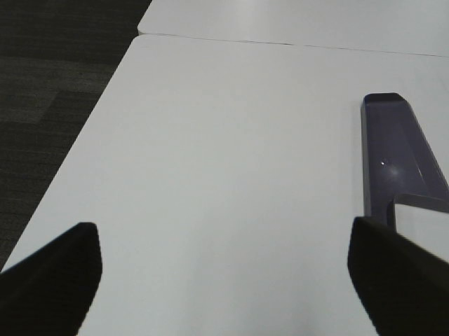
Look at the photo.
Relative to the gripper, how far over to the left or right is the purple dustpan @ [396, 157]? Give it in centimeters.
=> 24.8 cm right
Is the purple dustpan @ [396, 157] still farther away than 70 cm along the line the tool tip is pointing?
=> No
